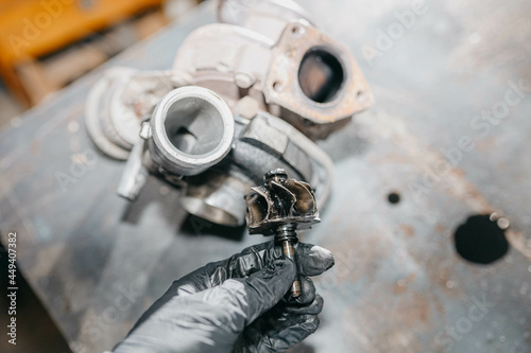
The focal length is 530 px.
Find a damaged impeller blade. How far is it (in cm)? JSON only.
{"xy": [280, 205], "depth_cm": 33.7}
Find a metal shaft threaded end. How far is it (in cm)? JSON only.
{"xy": [289, 251], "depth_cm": 34.3}
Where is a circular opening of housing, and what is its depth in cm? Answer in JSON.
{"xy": [194, 126], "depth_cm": 35.6}
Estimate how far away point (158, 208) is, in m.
0.450
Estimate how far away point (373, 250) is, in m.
0.427
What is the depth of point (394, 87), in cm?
45.8
